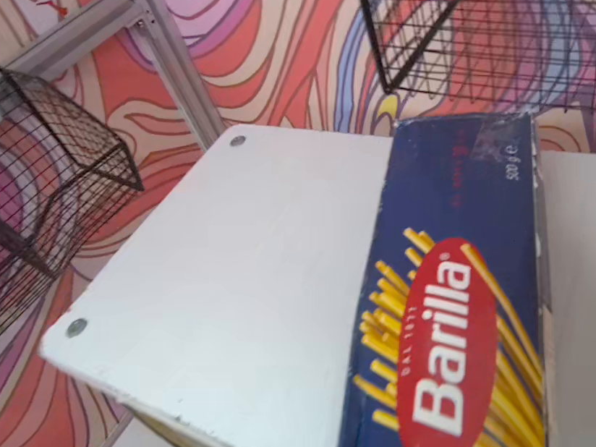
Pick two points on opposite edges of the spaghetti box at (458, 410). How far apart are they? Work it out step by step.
Real span ≈ 6.3 cm
Edges: (343, 404), (545, 415)
Apparent span = sqrt((545 - 343)^2 + (415 - 404)^2) = 202 px
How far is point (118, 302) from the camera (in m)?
0.280
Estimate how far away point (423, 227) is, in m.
0.199
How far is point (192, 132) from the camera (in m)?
0.722
